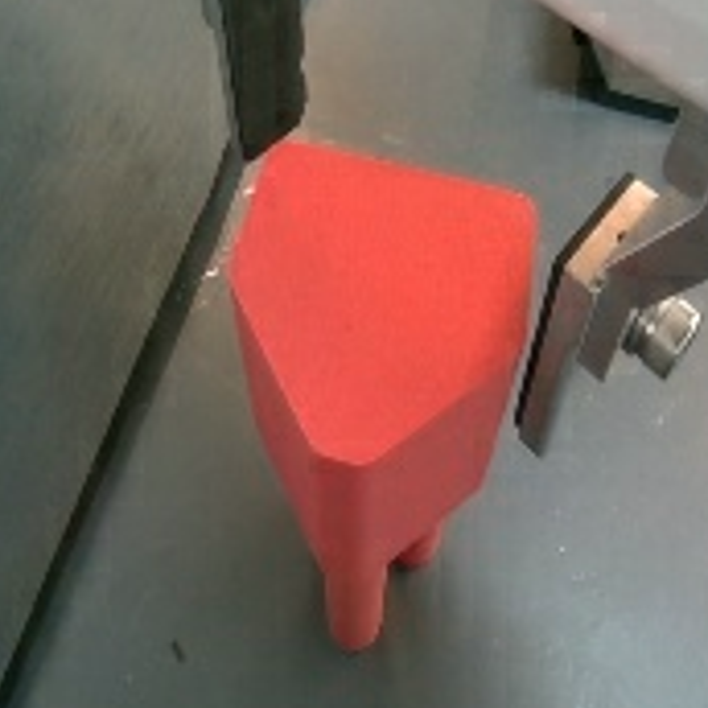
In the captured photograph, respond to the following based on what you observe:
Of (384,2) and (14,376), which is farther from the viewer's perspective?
(384,2)

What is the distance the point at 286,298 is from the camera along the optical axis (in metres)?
0.110

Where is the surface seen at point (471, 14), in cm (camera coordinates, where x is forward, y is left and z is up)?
(31.0, -5.6, 12.2)

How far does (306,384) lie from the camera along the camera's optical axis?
0.338 feet

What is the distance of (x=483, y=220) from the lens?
117 millimetres

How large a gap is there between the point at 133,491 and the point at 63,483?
2.1cm

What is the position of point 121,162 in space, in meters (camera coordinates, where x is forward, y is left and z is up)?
(0.222, 0.080, 0.049)

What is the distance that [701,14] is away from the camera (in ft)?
0.212

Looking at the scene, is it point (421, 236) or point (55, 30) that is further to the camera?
point (55, 30)

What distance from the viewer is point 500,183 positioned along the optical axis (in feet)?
0.861

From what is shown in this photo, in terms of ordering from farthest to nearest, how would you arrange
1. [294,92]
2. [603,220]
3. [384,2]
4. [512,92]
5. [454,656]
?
[384,2], [512,92], [454,656], [294,92], [603,220]

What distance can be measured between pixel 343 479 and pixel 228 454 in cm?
11.6

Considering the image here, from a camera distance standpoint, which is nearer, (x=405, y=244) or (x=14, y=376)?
(x=405, y=244)

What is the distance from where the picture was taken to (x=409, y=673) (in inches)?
7.10

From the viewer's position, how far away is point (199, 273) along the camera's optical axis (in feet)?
0.791

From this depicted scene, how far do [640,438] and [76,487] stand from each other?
0.594 ft

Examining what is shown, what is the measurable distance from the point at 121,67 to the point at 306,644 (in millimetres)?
161

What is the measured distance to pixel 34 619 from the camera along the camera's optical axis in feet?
0.605

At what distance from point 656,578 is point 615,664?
0.026 meters

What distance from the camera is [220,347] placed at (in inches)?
8.95

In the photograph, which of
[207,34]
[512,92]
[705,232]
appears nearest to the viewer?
[705,232]

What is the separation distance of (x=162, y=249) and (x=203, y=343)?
29 mm

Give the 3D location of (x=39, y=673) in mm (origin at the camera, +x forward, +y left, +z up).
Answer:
(180, 89, -68)
